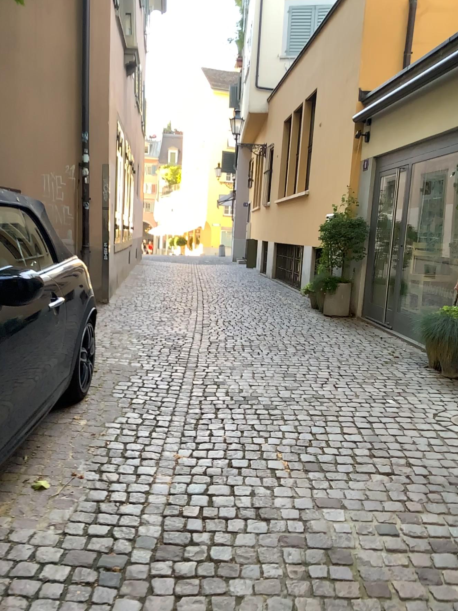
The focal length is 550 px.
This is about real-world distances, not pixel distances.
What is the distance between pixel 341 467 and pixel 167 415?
129 cm

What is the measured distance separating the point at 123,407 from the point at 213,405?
652mm

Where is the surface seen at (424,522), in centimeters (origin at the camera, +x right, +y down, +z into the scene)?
(87, 96, 245)

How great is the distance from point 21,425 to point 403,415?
2524 mm

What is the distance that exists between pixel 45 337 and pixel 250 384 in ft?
7.16

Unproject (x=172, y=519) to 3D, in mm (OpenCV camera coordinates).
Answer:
(-250, 947, 2434)

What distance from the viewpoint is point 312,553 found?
2.20 metres

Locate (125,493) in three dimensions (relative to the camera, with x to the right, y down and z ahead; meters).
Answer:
(-0.50, 0.90, 2.64)

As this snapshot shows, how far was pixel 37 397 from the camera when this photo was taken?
2696 millimetres

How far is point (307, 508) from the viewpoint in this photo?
2.55m

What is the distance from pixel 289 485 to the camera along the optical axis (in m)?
2.78

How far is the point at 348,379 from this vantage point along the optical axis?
15.5ft

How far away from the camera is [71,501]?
99.5 inches

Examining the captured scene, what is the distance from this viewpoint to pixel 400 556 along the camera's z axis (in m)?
2.20

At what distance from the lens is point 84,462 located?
9.65 ft

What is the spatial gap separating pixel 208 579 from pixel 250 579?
6.0 inches

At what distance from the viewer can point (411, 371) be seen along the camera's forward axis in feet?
16.4
